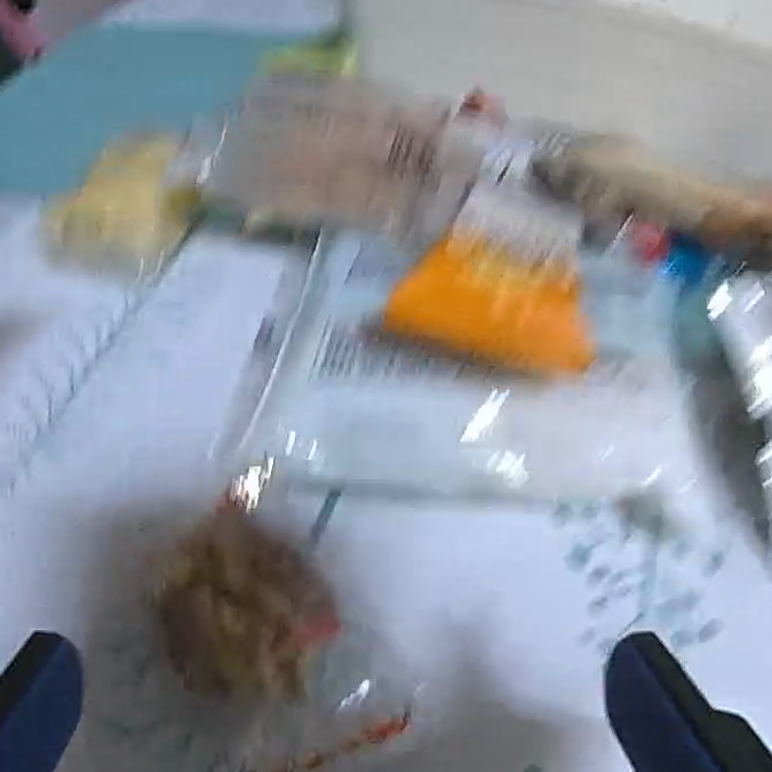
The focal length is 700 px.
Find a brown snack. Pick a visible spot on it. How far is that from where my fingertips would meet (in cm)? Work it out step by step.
Where the fingertips would meet: at (348, 634), depth: about 12.9 cm
Brown snack: at (241, 606), depth: about 16.9 cm
Forward = object depth - fingertip depth = 16.9 - 12.9 = 4.0 cm
Right of the fingertips: about -2.6 cm
Down from the fingertips: about 0.4 cm
Total distance = sqrt(forward^2 + right^2 + down^2) = sqrt(4.0^2 + (-2.6)^2 + 0.4^2) = 4.8 cm
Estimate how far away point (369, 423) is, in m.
0.201
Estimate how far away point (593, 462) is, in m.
0.187
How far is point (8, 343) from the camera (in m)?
0.270
